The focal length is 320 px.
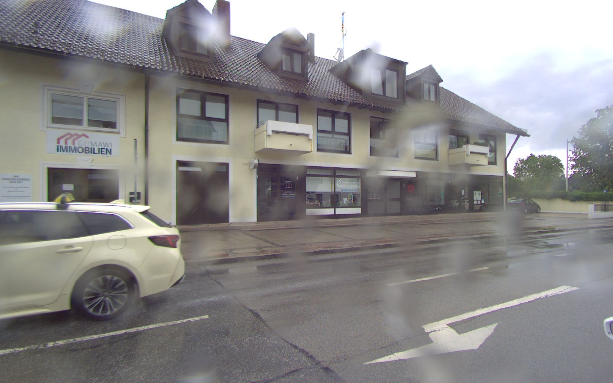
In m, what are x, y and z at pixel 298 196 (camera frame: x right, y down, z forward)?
(-0.39, 0.22, 16.05)

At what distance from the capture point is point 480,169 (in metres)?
23.2

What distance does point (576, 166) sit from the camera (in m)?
35.0

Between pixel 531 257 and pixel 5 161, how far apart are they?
52.5ft

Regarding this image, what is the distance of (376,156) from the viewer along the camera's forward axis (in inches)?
729

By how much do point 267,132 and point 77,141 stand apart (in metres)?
7.02

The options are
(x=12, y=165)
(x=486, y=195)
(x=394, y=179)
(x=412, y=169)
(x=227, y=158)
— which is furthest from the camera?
(x=486, y=195)

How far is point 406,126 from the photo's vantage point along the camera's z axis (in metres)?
19.7

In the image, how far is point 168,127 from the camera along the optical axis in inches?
519

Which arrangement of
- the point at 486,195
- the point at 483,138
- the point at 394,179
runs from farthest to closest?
the point at 486,195 → the point at 483,138 → the point at 394,179

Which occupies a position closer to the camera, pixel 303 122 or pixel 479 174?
pixel 303 122

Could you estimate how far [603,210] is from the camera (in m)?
26.7

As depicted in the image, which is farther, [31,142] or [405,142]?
[405,142]

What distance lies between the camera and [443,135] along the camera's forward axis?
2130 centimetres

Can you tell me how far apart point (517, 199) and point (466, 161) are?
1382cm

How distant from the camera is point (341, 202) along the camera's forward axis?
17345mm

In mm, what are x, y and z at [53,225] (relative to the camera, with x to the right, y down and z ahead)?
(-3093, 397, 3946)

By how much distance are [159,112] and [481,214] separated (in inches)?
773

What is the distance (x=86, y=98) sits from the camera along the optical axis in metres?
12.3

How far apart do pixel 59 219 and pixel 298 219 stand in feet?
37.2

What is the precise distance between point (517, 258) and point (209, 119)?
40.0 ft

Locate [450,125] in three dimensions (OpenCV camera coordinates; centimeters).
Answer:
(977, -431, 2168)

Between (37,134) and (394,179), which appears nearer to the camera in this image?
(37,134)
